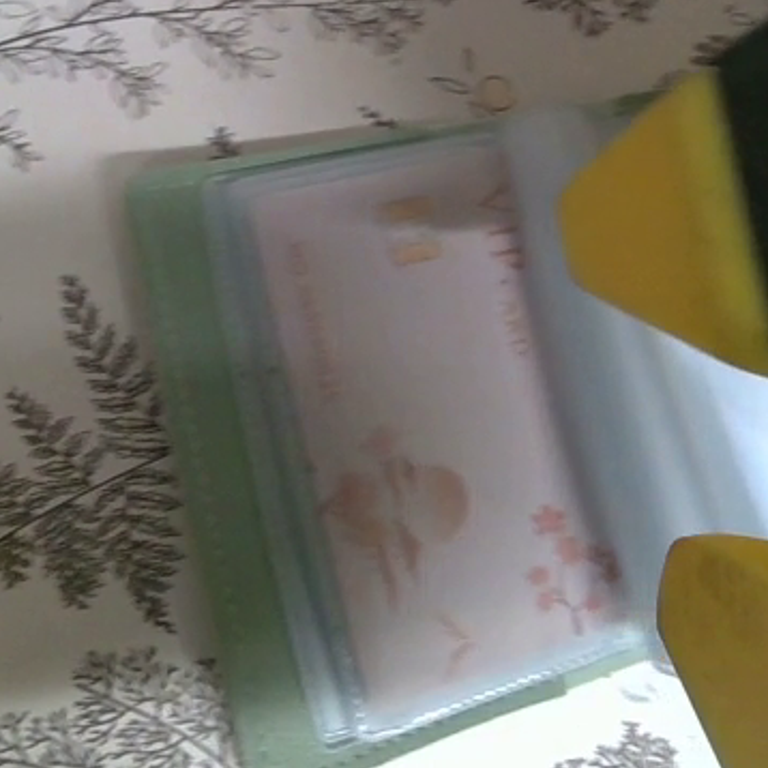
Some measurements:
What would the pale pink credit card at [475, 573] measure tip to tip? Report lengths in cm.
9.1

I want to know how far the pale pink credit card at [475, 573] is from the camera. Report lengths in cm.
14.1

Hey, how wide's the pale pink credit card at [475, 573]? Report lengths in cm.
4.4

